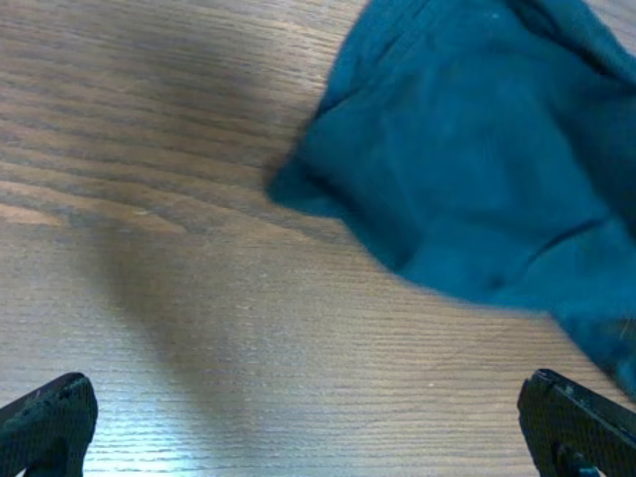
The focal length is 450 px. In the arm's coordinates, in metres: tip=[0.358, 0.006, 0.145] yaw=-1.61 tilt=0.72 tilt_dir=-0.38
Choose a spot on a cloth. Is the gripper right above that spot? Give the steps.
Cloth: at (525, 161)
Where the gripper would land: (225, 358)
Offset right in the image ≈ 0.200 m
Offset up in the image ≈ 0.131 m
Image right, in the arm's axes = (cos(yaw), sin(yaw)) = (cos(-1.61), sin(-1.61)) = (-0.039, -0.999)
Image up, in the arm's axes = (-sin(yaw), cos(yaw)) = (0.999, -0.039)
Move = offset right * image right + offset up * image up = 0.200 * (-0.039, -0.999) + 0.131 * (0.999, -0.039) = (0.123, -0.205) m
Goal = tip + move = (0.358, 0.006) + (0.123, -0.205) = (0.481, -0.199) m
Distance to move = sqrt(0.123^2 + (-0.205)^2) = 0.239 m
Lined up (within 0.02 m)? 0.239 >= 0.02, so no
